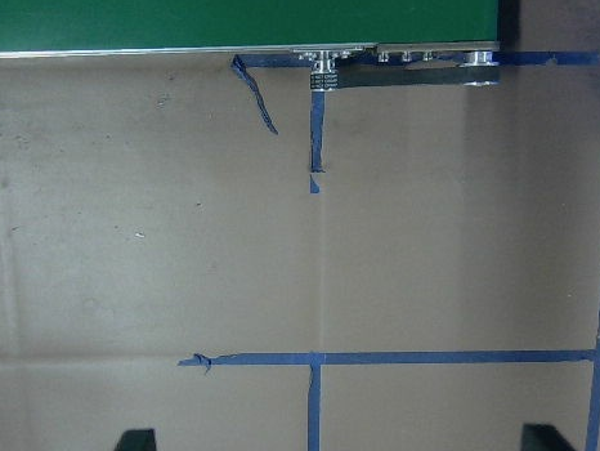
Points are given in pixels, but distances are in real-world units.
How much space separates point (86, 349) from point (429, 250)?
0.955 ft

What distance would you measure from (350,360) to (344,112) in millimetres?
202

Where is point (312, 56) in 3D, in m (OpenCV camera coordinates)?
(0.008, -0.115, 0.405)

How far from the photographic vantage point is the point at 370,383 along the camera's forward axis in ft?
1.644

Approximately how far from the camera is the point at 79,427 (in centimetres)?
50.3

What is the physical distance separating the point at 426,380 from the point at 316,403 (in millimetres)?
95

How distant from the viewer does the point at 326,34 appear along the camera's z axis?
38.0 cm

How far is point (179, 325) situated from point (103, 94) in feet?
0.628

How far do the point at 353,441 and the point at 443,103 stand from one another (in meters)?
0.289

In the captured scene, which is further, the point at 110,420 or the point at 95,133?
the point at 110,420

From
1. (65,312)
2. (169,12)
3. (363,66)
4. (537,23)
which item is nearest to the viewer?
(169,12)

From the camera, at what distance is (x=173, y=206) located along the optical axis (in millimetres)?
471

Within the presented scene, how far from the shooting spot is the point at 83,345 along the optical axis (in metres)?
0.490

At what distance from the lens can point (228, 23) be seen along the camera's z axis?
378 mm

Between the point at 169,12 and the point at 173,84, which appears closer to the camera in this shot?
the point at 169,12

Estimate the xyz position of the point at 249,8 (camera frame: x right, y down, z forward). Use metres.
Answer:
(-0.032, -0.137, 0.377)

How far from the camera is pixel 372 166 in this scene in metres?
0.469

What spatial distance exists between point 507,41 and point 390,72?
0.388ft

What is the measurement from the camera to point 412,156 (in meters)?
0.468

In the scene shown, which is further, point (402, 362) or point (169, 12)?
point (402, 362)

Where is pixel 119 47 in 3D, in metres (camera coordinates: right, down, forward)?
(-0.115, -0.113, 0.378)

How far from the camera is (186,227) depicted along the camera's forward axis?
475mm

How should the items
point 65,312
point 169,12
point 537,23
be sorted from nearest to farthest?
point 169,12, point 537,23, point 65,312
